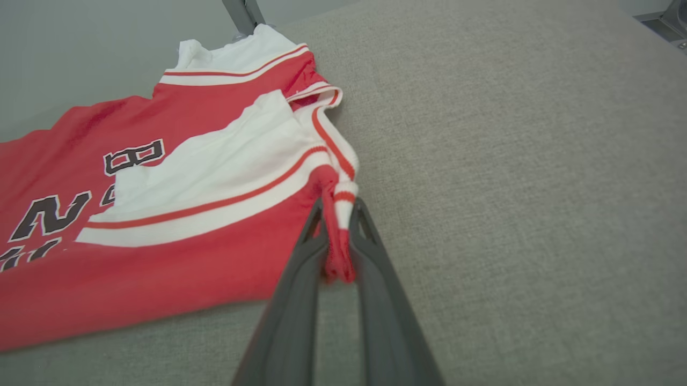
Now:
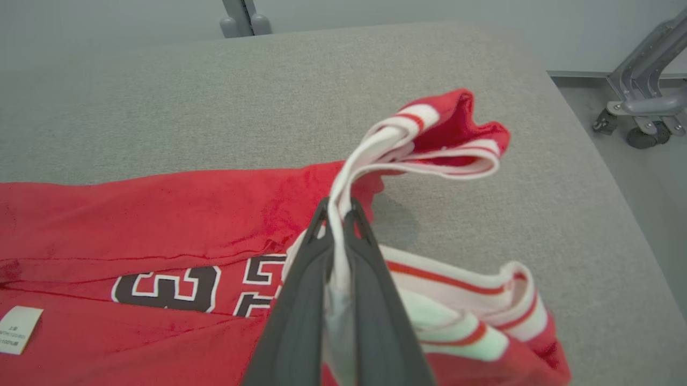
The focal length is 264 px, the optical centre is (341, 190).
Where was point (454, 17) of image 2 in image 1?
out of view
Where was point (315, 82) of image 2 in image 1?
[332, 50]
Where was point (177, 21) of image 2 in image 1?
hidden
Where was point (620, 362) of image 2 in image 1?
out of view
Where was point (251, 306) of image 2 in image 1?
hidden
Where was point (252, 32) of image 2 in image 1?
hidden
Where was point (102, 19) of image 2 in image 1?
[125, 59]
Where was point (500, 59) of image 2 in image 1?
out of view
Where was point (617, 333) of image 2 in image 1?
out of view
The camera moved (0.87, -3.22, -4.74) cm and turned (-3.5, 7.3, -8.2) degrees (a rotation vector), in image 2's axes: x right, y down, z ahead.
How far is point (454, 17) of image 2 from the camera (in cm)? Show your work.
Match in image 1: out of view, so can't triangulate
Estimated depth ≈ 58.3 cm
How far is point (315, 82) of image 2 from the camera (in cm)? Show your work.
Match in image 1: (332, 50)
Lens distortion: small
Corrected for the turn = (332, 50) rotated by (3.5, -7.3, 8.2) degrees = (319, 25)
Disparity in y = 25 − 82 = -57 px
Pixels from centre = 25 − 190 = -165 px
Depth = (focal length × move down − pixels from centre × move ahead) ÷ disparity = (264 × (-3.22) − (-165) × (-4.74)) ÷ (-57) = (-850.08 − 782.1) ÷ (-57) = -1632.18 ÷ (-57) = 28.6 cm
